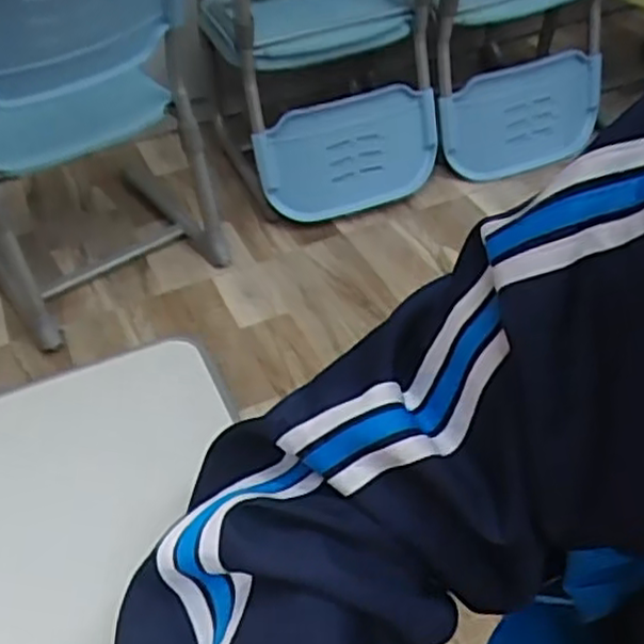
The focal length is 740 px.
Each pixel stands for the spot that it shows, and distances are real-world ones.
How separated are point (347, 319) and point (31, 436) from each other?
3.502ft

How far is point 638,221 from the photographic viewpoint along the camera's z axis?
249mm

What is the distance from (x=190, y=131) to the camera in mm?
1385

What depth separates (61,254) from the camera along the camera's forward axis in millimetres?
1565

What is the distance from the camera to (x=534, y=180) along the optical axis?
5.511 feet

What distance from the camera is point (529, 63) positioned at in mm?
1554

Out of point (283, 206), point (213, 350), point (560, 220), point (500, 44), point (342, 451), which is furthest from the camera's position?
point (500, 44)

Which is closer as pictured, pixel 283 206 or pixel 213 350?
pixel 213 350

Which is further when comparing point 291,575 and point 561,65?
point 561,65

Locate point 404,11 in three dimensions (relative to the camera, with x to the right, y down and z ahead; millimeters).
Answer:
(159, -599, 1422)

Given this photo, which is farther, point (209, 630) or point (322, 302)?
point (322, 302)

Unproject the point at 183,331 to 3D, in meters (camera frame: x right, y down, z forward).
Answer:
(-0.268, 0.017, 1.434)

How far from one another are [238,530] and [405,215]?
4.616 feet

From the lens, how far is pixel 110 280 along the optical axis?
1484 millimetres

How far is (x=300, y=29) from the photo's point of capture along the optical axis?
1394mm

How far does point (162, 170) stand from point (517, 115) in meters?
0.842

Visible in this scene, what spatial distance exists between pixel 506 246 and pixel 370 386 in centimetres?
8.0

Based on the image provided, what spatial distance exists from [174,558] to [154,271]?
1288 millimetres

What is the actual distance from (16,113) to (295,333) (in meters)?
0.616

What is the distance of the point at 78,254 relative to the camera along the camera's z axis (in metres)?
1.550

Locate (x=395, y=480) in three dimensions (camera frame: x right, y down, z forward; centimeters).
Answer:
(2.9, 6.3, 29.7)

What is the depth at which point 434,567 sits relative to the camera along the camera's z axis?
0.984 feet

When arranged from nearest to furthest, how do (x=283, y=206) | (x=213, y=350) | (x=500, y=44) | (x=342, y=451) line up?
(x=342, y=451) → (x=213, y=350) → (x=283, y=206) → (x=500, y=44)
